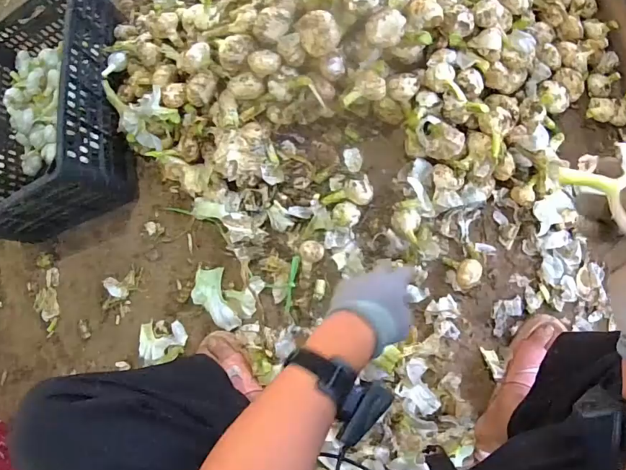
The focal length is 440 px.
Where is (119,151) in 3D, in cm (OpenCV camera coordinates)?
(-36.5, -16.2, 76.6)

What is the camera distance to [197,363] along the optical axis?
609 millimetres

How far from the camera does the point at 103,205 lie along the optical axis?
0.779m

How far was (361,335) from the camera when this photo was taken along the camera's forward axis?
0.409 metres

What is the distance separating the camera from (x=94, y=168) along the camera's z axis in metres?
0.654

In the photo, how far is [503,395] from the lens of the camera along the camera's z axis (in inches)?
23.18

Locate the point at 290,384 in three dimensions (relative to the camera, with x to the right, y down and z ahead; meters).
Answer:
(-0.021, 0.124, 0.357)

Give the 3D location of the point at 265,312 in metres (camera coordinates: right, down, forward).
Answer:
(-0.080, 0.126, 0.725)

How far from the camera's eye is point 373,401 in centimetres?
39.0

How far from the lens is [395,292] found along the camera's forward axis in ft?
1.522

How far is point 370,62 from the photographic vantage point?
0.634 meters

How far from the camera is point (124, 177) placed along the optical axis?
2.547ft
